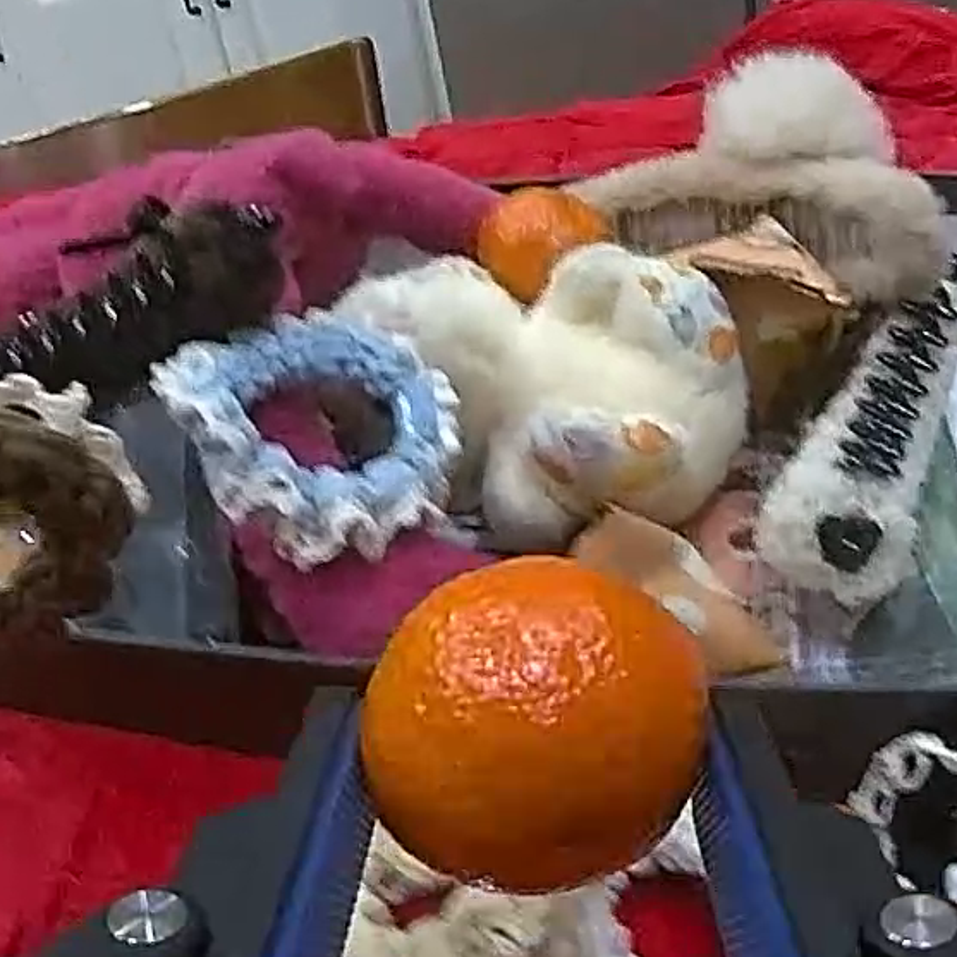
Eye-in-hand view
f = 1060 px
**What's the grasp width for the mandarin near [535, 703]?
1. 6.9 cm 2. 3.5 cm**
2

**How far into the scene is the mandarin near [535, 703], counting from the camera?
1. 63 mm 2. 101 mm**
2

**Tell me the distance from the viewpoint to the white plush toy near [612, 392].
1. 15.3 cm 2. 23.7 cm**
2

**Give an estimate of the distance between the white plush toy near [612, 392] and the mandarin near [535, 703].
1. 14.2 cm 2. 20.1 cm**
1

